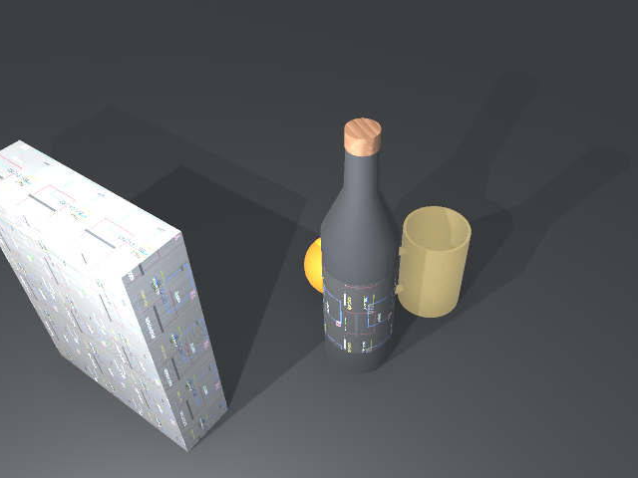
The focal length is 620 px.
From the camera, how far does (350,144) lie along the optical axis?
50.2cm

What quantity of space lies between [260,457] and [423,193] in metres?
0.451

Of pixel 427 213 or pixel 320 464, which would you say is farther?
pixel 427 213

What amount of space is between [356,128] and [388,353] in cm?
29.3

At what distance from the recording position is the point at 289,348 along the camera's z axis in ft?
2.354

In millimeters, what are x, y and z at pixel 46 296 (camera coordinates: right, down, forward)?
(-259, 55, 603)

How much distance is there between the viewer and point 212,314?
29.79 inches

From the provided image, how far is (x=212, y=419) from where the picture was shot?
0.645m

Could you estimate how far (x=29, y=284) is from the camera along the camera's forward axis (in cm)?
61.6

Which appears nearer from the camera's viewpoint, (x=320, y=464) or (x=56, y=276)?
(x=56, y=276)

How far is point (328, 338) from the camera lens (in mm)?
675

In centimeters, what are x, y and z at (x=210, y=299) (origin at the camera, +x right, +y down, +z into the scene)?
(-13.3, 7.4, 77.3)

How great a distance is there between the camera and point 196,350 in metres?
0.565

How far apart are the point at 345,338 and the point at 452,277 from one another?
14.5 centimetres

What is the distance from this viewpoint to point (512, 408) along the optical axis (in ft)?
2.137

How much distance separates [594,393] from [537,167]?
394mm

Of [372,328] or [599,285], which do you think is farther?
[599,285]

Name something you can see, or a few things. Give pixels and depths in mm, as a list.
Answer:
- mug (431, 269): 682 mm
- bottle (360, 259): 558 mm
- box (105, 287): 479 mm
